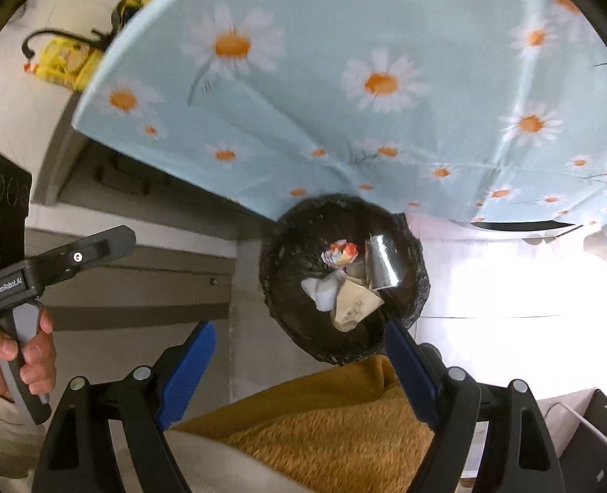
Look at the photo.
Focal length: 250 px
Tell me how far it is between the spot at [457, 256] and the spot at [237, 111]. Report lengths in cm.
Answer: around 81 centimeters
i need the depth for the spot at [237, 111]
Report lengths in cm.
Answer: around 18 centimeters
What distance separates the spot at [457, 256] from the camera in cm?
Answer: around 74 centimeters
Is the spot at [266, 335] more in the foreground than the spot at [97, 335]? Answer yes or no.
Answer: no
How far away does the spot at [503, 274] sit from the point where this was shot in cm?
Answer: around 65 centimeters
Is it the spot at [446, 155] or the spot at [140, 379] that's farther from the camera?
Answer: the spot at [446, 155]
